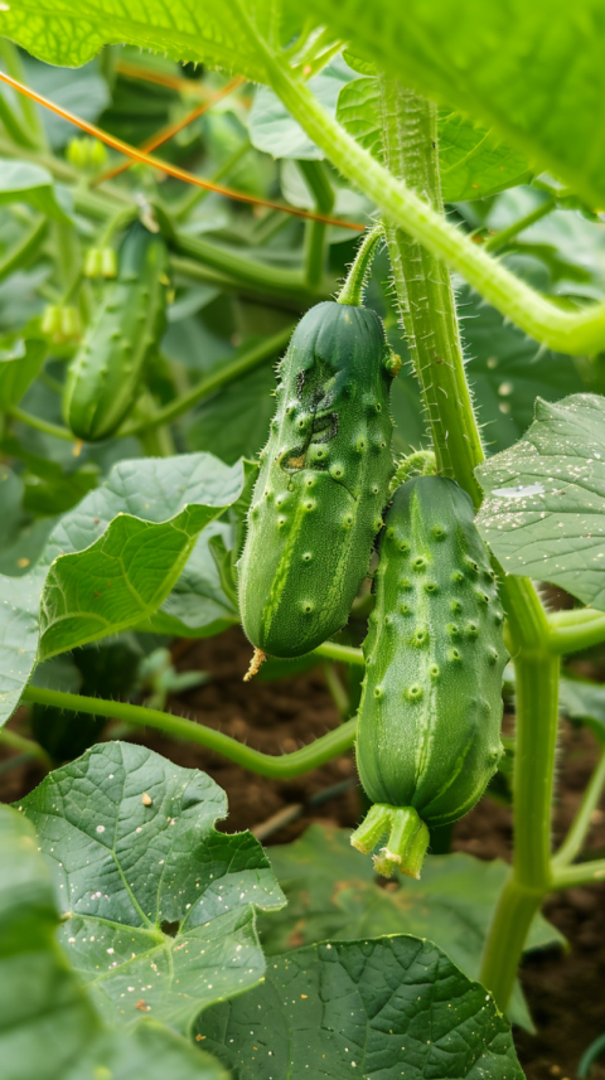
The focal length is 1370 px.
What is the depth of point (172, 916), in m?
0.356
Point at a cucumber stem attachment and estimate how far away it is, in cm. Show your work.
Location: (361, 269)
Edges: (348, 304), (378, 224)
Size in pixels = √((378 - 348)² + (304 - 224)²) = 85 px
Real size ≈ 2.3 cm
Depth = focal length · real size / size in pixels = 1370 · 2.3 / 85 = 37.1 cm
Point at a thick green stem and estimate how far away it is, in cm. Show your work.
Location: (429, 287)
Edges: (395, 80), (474, 503)
Size in pixels = √((474 - 395)² + (503 - 80)²) = 430 px
Real size ≈ 11.2 cm
Depth = focal length · real size / size in pixels = 1370 · 11.2 / 430 = 35.7 cm
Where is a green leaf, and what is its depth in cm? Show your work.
Location: (363, 1018)
Edges: (202, 1018), (507, 1023)
Size in pixels = √((507 - 202)² + (1023 - 1018)²) = 305 px
Real size ≈ 8.1 cm
Depth = focal length · real size / size in pixels = 1370 · 8.1 / 305 = 36.4 cm
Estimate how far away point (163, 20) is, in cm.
33.0
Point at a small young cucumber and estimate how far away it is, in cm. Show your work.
Location: (427, 673)
Edges: (412, 873), (443, 476)
Size in pixels = √((443 - 412)² + (873 - 476)²) = 398 px
Real size ≈ 10.1 cm
Depth = focal length · real size / size in pixels = 1370 · 10.1 / 398 = 34.8 cm
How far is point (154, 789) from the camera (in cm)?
37.6
